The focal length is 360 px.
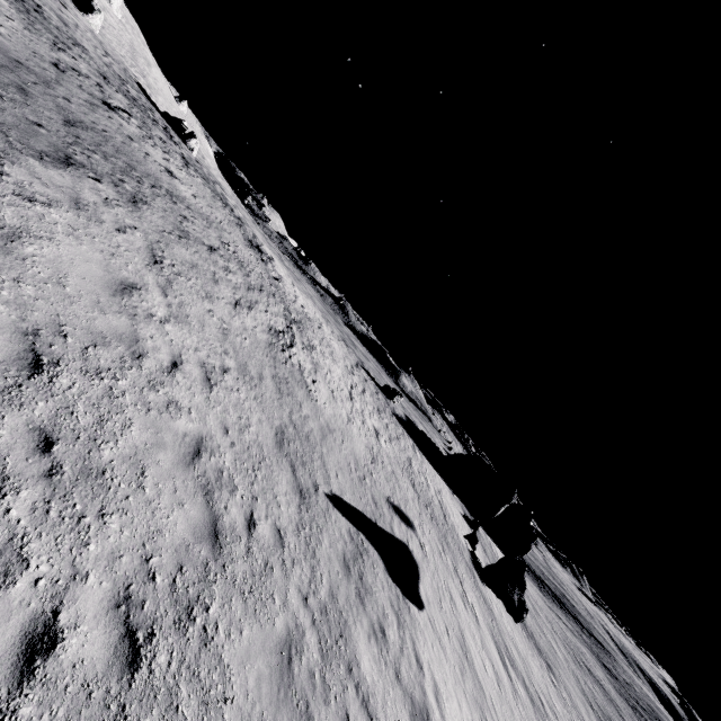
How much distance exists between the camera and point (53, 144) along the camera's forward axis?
30.1 ft

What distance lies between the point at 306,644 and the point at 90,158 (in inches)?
540

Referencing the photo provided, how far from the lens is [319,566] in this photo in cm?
909

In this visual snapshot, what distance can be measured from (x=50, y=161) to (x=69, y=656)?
10141mm

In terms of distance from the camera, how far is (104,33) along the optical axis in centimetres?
4288

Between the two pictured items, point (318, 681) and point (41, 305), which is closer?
point (41, 305)

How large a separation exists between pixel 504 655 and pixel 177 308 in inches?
1022

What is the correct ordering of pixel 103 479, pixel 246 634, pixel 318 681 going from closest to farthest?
pixel 103 479 → pixel 246 634 → pixel 318 681

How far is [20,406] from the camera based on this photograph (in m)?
4.81

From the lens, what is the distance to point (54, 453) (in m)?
4.85

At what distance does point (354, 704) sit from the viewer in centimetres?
720

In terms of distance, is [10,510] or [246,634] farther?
[246,634]

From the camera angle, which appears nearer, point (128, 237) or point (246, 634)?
point (246, 634)

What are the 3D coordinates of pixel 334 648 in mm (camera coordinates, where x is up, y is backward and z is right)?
(-6141, -7691, -565)

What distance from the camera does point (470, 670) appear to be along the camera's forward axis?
1449 centimetres

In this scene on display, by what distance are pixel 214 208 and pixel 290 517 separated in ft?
58.0

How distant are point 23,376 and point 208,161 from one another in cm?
8778

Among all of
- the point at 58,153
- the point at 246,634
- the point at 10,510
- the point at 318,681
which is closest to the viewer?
the point at 10,510

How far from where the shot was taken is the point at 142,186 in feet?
41.5

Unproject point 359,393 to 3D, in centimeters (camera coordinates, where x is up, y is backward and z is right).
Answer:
(-243, -2641, -4)

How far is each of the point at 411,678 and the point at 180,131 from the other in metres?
58.6

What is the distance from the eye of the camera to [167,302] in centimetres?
971

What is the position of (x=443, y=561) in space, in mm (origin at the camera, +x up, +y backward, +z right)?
(-11470, -20562, 4723)
